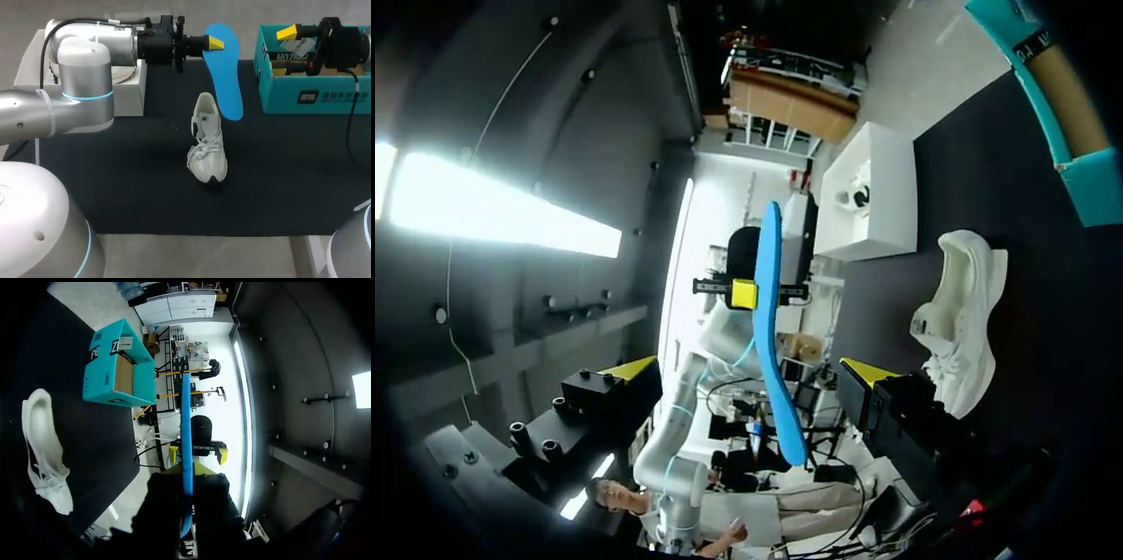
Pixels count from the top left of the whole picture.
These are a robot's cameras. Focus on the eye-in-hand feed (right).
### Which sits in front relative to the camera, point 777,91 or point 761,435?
point 761,435

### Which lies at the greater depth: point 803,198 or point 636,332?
point 636,332

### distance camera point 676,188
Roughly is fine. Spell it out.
sixteen feet

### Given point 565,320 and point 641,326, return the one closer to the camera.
point 565,320

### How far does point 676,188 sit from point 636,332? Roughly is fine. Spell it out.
eleven feet

